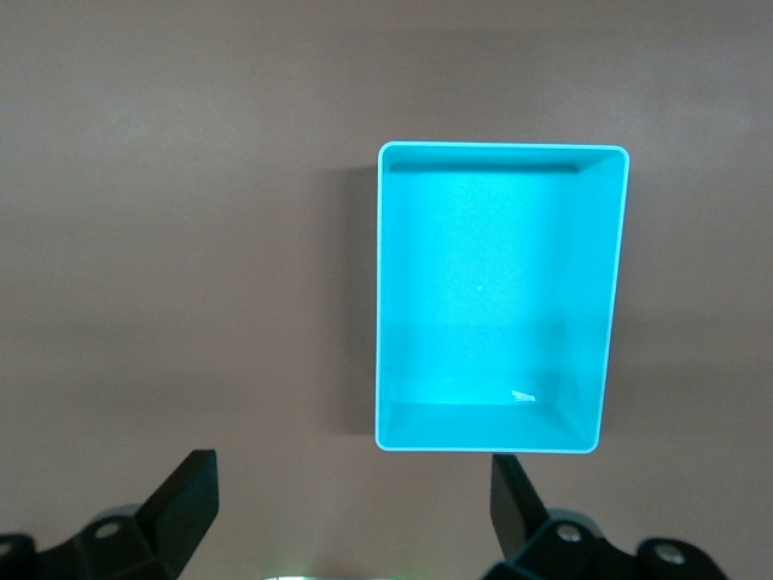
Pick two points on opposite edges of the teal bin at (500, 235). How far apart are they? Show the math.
Actual span ≈ 25.6 cm
Opposite edges: (377, 295), (614, 299)
Span in the image = √((614 - 377)² + (299 - 295)²) = 237 px
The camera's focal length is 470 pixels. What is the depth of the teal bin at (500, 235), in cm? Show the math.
Depth = focal length × actual span / span in the image = 470 × 25.6 / 237 = 50.8 cm
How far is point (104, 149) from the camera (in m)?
0.54
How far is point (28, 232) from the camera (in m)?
0.56
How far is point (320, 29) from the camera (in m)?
0.51
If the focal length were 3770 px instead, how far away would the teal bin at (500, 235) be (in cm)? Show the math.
Depth = focal length × actual span / span in the image = 3770 × 25.6 / 237 = 407.2 cm
